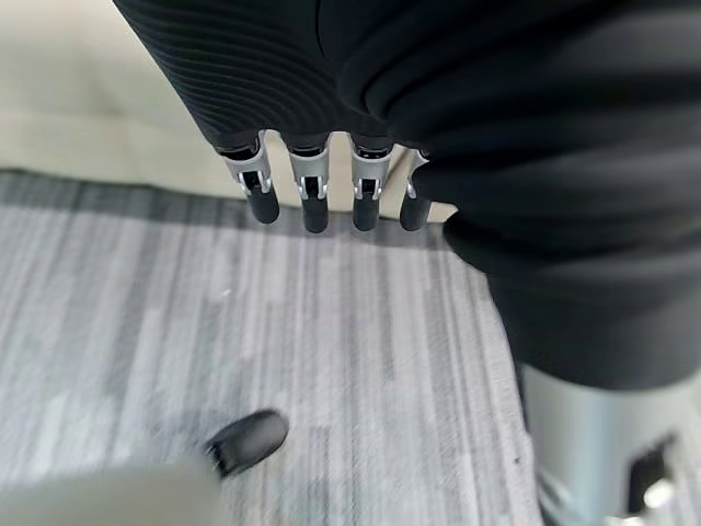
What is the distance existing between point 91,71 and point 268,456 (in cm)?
58.1

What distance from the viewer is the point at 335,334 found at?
25.69 inches

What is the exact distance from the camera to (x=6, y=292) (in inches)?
22.70

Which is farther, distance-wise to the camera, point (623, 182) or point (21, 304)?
point (21, 304)

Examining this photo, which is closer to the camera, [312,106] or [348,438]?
[312,106]

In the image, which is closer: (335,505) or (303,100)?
(303,100)

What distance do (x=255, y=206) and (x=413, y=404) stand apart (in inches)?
21.96

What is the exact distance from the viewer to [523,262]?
0.064 meters

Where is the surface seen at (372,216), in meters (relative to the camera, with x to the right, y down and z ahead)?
(0.008, -0.038, 0.194)

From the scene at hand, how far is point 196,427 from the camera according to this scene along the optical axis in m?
0.556

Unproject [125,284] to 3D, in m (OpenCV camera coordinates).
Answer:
(-0.418, 0.003, 0.619)

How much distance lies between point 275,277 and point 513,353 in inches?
24.56

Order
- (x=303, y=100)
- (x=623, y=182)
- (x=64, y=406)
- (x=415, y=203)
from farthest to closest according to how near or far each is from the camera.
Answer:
(x=64, y=406) > (x=415, y=203) > (x=303, y=100) > (x=623, y=182)

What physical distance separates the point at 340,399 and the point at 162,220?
484 millimetres

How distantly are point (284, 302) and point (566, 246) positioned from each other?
625mm

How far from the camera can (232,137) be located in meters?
0.101

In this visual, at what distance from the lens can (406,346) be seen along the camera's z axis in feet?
2.193

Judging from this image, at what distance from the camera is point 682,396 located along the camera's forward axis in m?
0.067

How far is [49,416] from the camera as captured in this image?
0.525 metres

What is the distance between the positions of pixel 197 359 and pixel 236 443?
16.0 centimetres

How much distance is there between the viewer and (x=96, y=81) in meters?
0.425

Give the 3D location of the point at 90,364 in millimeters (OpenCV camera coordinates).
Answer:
(-438, 134, 563)

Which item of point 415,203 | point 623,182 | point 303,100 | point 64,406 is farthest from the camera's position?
point 64,406
